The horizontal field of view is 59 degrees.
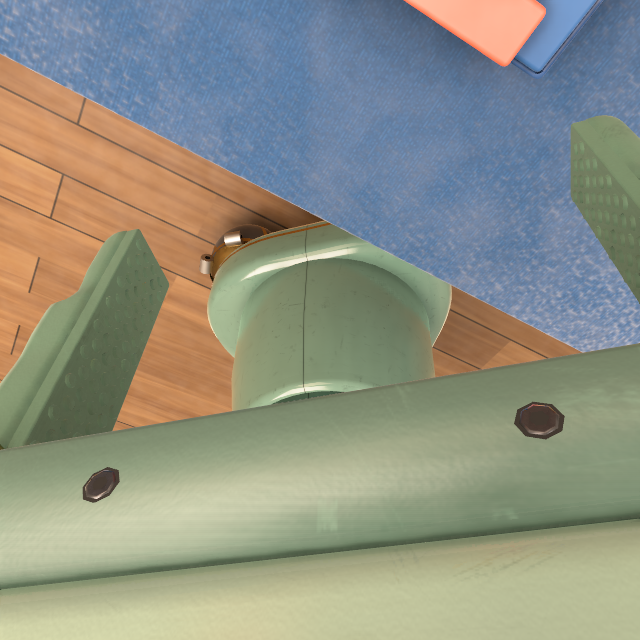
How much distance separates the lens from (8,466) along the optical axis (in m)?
0.075

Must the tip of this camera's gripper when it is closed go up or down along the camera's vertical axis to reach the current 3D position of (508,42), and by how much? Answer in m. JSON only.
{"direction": "up", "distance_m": 0.104}

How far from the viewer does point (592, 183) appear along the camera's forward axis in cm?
12.3

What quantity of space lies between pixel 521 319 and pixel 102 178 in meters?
0.993

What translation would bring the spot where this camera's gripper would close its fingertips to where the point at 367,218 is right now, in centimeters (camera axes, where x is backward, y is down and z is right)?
(-26.1, -4.5, 2.7)

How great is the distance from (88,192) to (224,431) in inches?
49.90

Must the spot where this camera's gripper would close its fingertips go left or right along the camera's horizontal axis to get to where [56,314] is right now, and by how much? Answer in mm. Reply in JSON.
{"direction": "left", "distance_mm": 67}

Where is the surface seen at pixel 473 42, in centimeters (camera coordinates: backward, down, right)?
(-27.3, -13.3, 7.4)

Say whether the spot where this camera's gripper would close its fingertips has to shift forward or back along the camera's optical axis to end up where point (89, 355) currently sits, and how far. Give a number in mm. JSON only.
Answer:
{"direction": "back", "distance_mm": 29}

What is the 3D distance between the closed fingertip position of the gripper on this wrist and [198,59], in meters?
0.247

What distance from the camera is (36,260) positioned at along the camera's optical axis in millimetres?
1326

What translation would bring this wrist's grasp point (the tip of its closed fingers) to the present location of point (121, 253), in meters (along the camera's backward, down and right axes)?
(0.005, 0.011, -0.058)

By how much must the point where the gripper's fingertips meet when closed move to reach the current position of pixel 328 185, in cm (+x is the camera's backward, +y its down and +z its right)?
(-24.5, -6.5, -0.1)

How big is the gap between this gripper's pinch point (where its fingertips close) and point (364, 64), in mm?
232

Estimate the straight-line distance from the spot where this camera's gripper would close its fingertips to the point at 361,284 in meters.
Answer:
0.791

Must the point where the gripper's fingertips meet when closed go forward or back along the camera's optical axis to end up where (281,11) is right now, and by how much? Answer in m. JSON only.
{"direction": "forward", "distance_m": 0.177}

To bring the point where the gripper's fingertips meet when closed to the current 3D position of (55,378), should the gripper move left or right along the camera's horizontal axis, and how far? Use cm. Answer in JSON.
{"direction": "left", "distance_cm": 5.9}

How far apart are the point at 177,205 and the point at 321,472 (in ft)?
4.028

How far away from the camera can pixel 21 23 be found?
33.5cm

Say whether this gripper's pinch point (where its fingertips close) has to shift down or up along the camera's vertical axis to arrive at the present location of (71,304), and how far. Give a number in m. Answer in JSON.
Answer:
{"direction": "down", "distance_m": 0.025}
